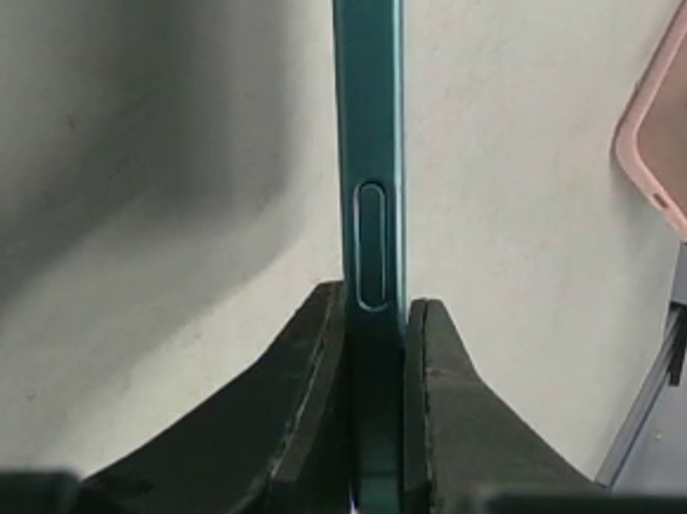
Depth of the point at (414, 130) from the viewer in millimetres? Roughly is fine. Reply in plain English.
Around 252 mm.
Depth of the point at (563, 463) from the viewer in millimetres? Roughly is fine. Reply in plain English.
Around 82 mm.
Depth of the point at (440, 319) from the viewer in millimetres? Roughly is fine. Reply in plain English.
Around 128 mm.
